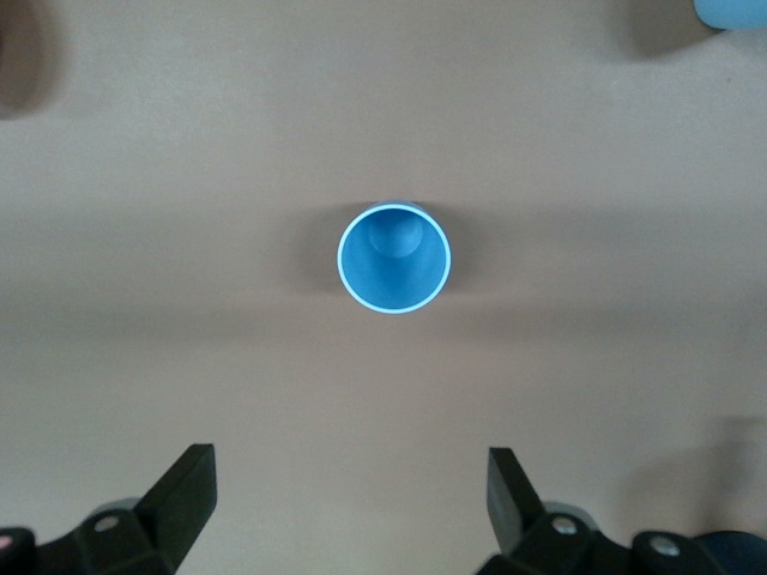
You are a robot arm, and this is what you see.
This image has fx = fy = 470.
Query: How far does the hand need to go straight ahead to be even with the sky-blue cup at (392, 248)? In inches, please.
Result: About 10.7 in.
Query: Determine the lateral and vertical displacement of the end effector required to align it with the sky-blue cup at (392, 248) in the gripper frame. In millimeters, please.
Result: It's 19 mm to the right and 66 mm up in the gripper's frame.
